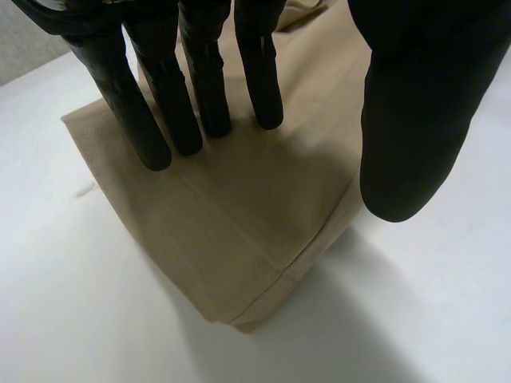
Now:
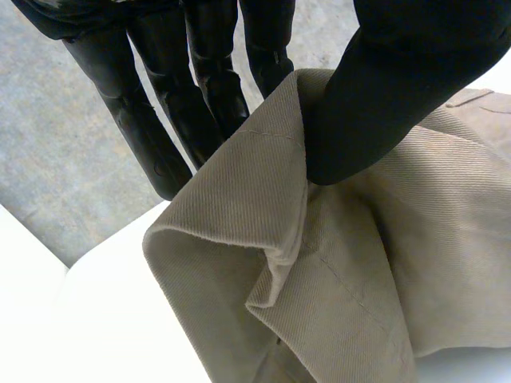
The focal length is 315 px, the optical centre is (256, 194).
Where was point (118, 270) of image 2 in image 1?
[9, 110]
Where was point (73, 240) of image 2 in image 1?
out of view
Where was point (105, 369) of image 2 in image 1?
out of view
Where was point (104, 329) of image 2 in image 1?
out of view
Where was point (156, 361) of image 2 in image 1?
[39, 164]
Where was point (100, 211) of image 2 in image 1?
out of view
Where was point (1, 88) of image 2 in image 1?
out of view
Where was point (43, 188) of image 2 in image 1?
out of view
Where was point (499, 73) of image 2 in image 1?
out of view
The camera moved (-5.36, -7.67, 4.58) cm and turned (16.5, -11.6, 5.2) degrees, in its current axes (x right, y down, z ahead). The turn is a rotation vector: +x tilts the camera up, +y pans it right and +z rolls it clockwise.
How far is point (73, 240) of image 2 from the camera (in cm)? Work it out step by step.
Match in image 1: out of view, so can't triangulate
Depth by eye ≈ 70.4 cm
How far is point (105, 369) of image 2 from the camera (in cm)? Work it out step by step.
Match in image 1: out of view, so can't triangulate
Depth by eye ≈ 32.7 cm
